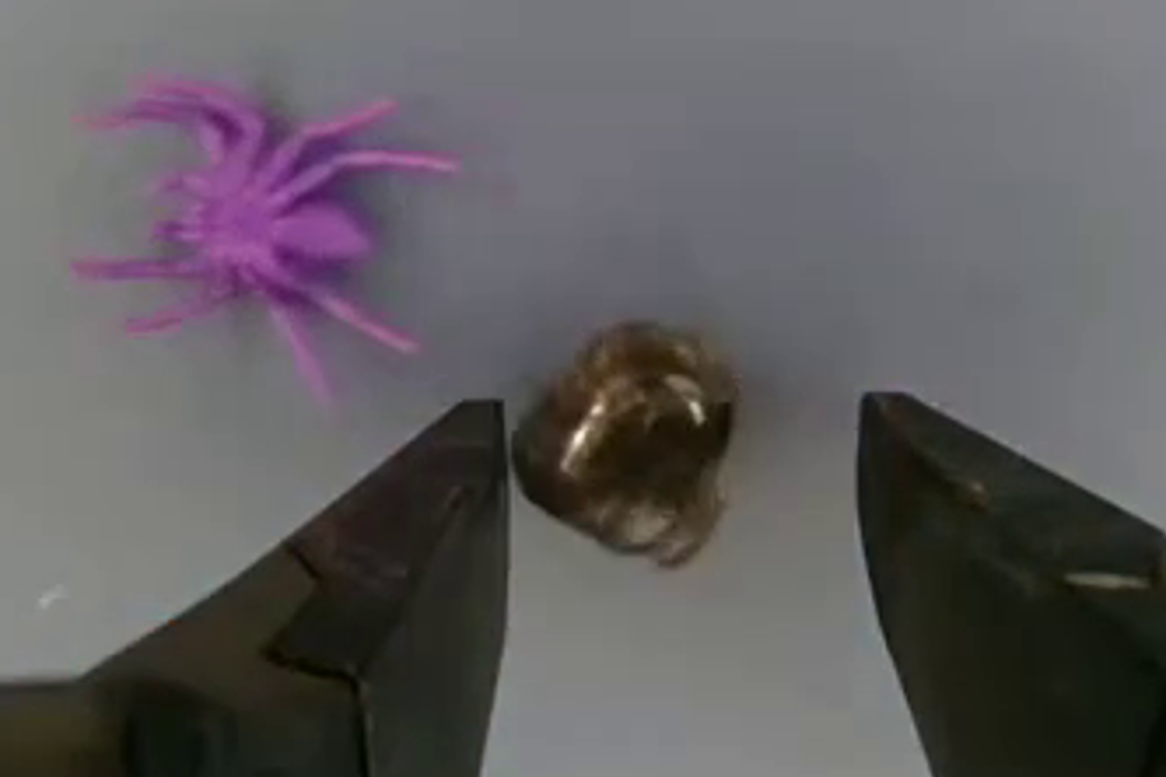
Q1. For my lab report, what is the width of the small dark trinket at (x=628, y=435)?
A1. 1.8 centimeters

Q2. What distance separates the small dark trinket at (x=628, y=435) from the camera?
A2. 10.3 centimeters

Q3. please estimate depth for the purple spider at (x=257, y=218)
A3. 10.2 centimeters

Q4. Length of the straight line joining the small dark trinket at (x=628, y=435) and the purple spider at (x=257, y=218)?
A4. 3.9 centimeters

